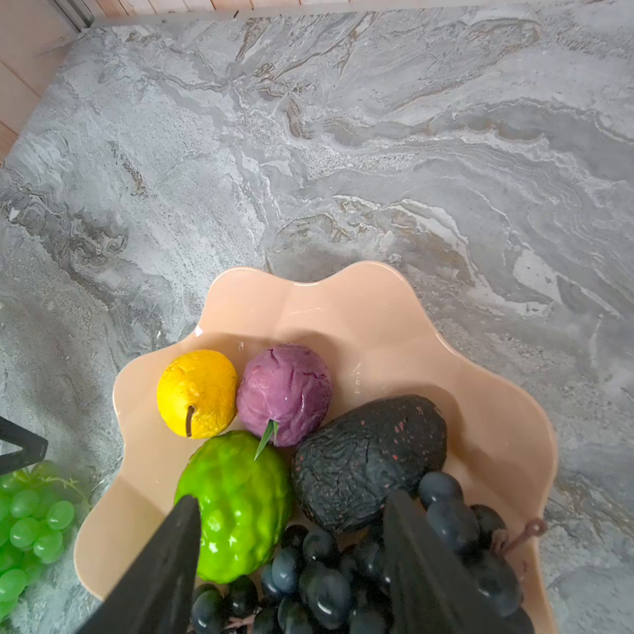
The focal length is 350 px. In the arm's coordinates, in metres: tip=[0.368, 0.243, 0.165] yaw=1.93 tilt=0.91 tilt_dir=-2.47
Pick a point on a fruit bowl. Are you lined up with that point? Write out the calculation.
Fruit bowl: pixel (353, 307)
Where the gripper would land, going straight down: (352, 489)
Offset right in the picture ≈ 0.006 m
Offset up in the picture ≈ 0.092 m
Picture right, in the arm's axes = (cos(yaw), sin(yaw)) = (cos(1.93), sin(1.93)) = (-0.352, 0.936)
Picture up, in the arm's axes = (-sin(yaw), cos(yaw)) = (-0.936, -0.352)
Move = offset right × picture right + offset up × picture up = 0.006 × (-0.352, 0.936) + 0.092 × (-0.936, -0.352) = (-0.088, -0.027) m
Target = tip + move = (0.368, 0.243) + (-0.088, -0.027) = (0.280, 0.216) m
Distance to move = √((-0.088)² + (-0.027)²) = 0.092 m
Lined up (within 0.02 m)? 0.092 ≥ 0.02, so no
